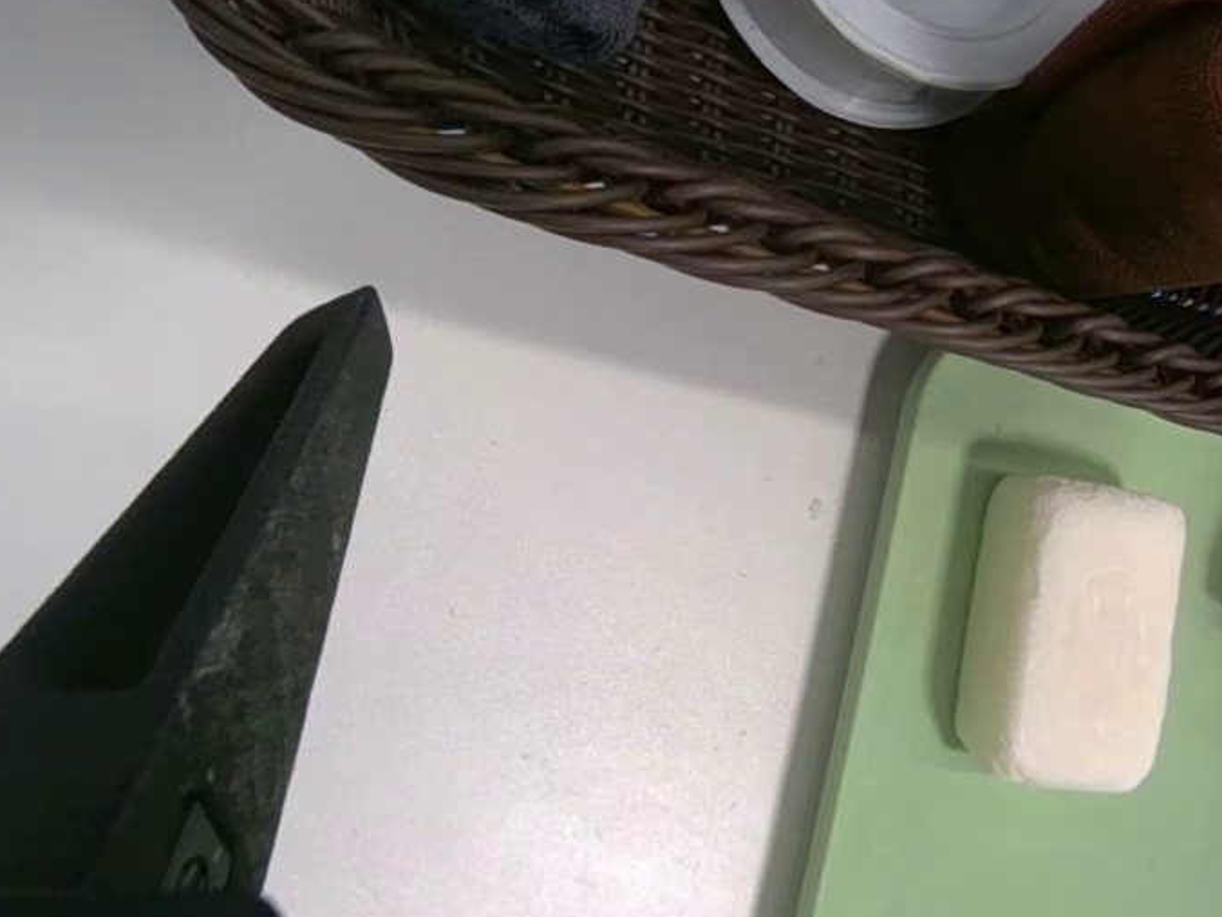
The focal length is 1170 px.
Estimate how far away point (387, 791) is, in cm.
26.9
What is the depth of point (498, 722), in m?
0.281
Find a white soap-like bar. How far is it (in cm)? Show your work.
Location: (1065, 670)
Endpoints: (1049, 785), (1092, 483)
Apparent size = √((1092 − 1049)² + (785 − 483)²) = 305 px
Physical size ≈ 8.3 cm
Depth = focal length × physical size / apparent size = 1170 × 8.3 / 305 = 31.8 cm
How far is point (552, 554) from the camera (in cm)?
28.8
